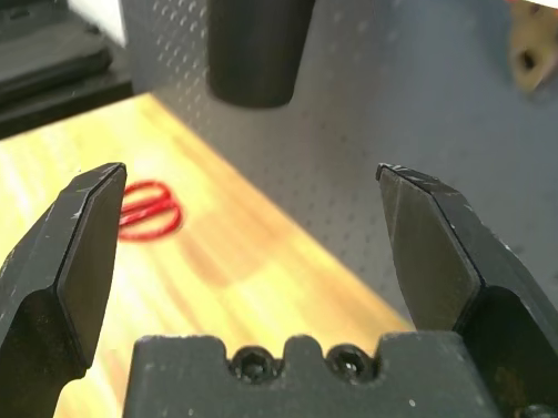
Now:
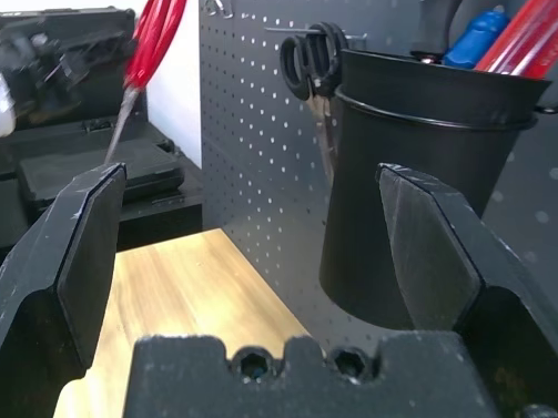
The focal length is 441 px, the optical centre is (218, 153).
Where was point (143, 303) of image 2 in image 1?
[85, 158]
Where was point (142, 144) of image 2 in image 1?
[66, 30]
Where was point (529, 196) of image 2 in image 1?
[353, 15]
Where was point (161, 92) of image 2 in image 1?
out of view
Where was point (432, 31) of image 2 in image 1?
out of view
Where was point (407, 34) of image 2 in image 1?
out of view
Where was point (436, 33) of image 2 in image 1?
out of view
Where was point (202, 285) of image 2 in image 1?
[135, 140]
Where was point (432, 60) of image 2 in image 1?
out of view
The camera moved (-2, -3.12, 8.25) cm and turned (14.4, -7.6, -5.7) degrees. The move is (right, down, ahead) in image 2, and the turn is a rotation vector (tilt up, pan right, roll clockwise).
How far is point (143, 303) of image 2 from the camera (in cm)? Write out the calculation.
Same point in image 1: (85, 158)
Lens distortion: small
Without the rotation = (85, 158) rotated by (-14.4, 7.6, 5.7) degrees = (138, 259)
Disparity in y = 259 - 303 = -44 px
Pixels from centre = 259 - 153 = 106 px
Depth = (focal length * move down - pixels from centre * move ahead) / disparity = (441 * (-3.12) - 106 * 8.25) / (-44) = (-1375.92 - 874.5) / (-44) = -2250.42 / (-44) = 51.1 cm
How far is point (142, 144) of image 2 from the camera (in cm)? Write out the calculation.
Same point in image 1: (66, 30)
Lens distortion: small
Without the rotation = (66, 30) rotated by (-14.4, 7.6, 5.7) degrees = (140, 135)
Disparity in y = 135 - 144 = -9 px, too small to triangulate
Estimated depth: about 112.4 cm
